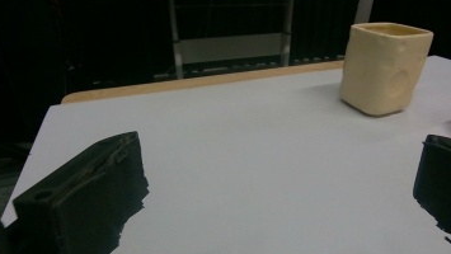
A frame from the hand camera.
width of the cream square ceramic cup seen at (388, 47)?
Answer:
It's about 9.8 cm across.
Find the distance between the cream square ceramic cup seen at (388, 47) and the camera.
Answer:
33.2 cm or so.
